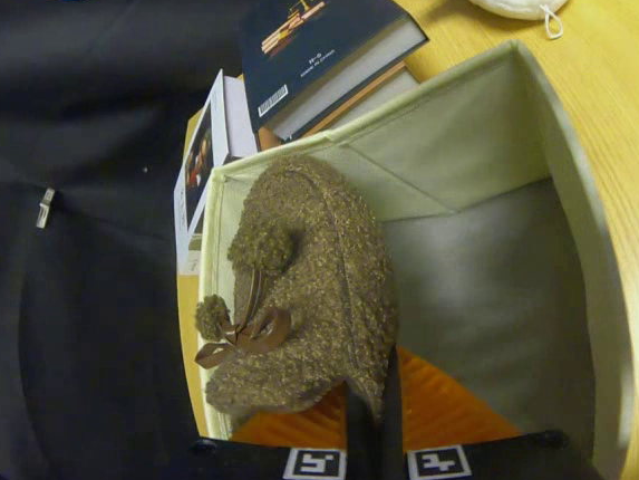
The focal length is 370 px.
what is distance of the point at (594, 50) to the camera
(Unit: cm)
22.0
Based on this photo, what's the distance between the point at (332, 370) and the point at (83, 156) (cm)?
90.2
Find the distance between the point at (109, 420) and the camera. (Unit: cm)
65.9
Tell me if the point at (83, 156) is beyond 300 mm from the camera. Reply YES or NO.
YES
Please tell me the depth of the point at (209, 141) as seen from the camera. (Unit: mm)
409
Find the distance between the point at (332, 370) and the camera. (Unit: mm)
113
